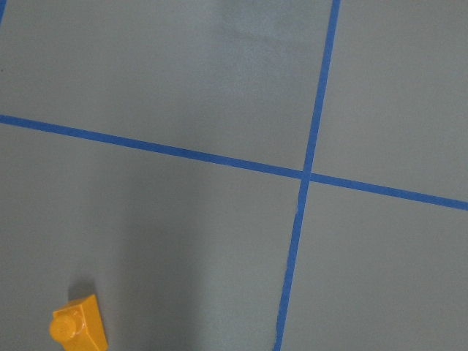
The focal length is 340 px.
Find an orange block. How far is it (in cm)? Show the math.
Location: (77, 327)
Opposite edges: (50, 334), (102, 321)
Span in pixels = √((102 − 50)² + (334 − 321)²) = 54 px
Real span ≈ 5.8 cm
Distance from the camera = focal length × real span / span in pixels = 340 × 5.8 / 54 = 36.5 cm
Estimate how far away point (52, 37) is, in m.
0.406
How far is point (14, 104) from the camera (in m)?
0.399
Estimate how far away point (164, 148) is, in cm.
40.2
